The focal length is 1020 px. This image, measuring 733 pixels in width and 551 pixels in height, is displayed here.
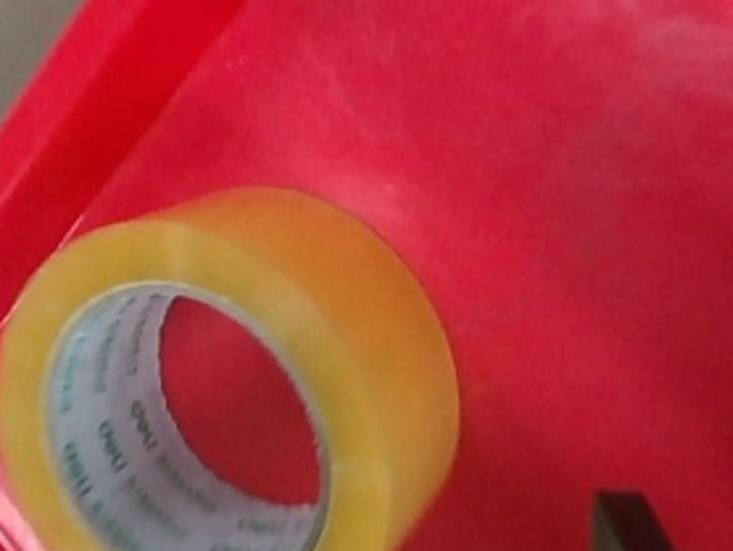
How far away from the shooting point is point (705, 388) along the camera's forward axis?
0.25 m

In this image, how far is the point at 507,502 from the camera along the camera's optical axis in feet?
0.91

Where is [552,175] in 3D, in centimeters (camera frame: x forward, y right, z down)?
(24.9, 4.5, -2.5)

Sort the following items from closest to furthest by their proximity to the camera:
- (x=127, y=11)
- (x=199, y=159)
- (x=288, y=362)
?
(x=288, y=362)
(x=127, y=11)
(x=199, y=159)

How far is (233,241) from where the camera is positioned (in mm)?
233

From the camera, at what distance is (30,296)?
0.26m

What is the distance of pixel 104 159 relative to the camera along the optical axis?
294mm

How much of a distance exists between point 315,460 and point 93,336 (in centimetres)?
7.2

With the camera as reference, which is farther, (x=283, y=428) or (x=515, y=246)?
(x=283, y=428)

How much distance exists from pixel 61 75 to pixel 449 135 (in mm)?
104

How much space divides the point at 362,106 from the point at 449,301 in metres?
0.06

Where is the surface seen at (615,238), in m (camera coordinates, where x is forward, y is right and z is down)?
(0.247, 0.060, -0.009)

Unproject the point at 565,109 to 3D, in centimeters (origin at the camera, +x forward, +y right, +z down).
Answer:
(24.3, 4.8, -4.0)

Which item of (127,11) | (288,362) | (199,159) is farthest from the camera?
(199,159)

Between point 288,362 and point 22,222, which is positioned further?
point 22,222

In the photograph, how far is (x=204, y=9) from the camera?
0.27 metres

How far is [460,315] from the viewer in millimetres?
269

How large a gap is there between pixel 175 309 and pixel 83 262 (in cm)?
5.8

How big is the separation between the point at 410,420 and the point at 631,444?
0.06 m

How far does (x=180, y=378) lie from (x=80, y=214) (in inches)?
2.28

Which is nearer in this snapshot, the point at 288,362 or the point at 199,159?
the point at 288,362

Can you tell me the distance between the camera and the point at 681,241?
240 millimetres

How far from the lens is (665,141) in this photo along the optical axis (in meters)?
0.23
